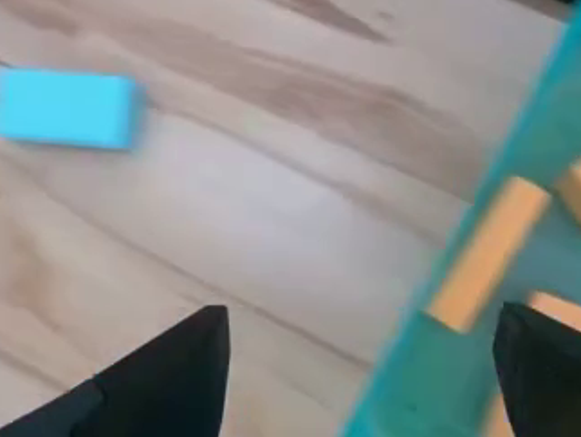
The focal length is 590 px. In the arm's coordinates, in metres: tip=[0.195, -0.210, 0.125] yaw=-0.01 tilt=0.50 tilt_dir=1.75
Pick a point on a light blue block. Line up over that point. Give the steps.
Light blue block: pixel (64, 107)
Where the gripper would land: (368, 318)
Gap right in the image ≈ -0.129 m
Gap up in the image ≈ 0.090 m
Image right, in the arm's axes = (cos(yaw), sin(yaw)) = (cos(-0.01), sin(-0.01)) = (1.000, -0.010)
Image up, in the arm's axes = (-sin(yaw), cos(yaw)) = (0.010, 1.000)
Move = gap right × image right + gap up × image up = -0.129 × (1.000, -0.010) + 0.090 × (0.010, 1.000) = (-0.128, 0.091) m
New position = tip + move = (0.195, -0.210) + (-0.128, 0.091) = (0.067, -0.119) m
Distance to move = √((-0.128)² + 0.091²) = 0.157 m
Lined up to begin with (within 0.02 m)? 0.157 ≥ 0.02, so no
